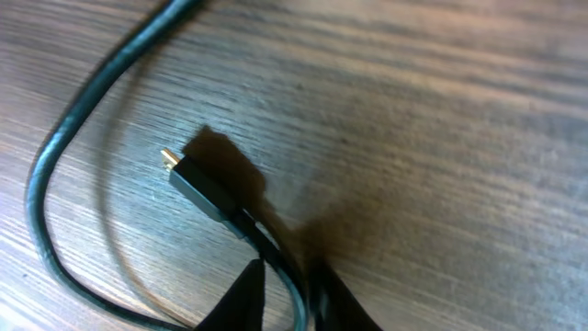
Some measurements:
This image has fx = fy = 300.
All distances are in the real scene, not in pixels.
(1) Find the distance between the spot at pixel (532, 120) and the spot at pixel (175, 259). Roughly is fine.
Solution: Approximately 12 centimeters
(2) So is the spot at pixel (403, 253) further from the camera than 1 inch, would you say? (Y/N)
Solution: Y
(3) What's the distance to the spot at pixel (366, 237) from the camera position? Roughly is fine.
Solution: Approximately 8 centimeters
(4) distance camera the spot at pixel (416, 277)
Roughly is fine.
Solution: Approximately 8 centimeters
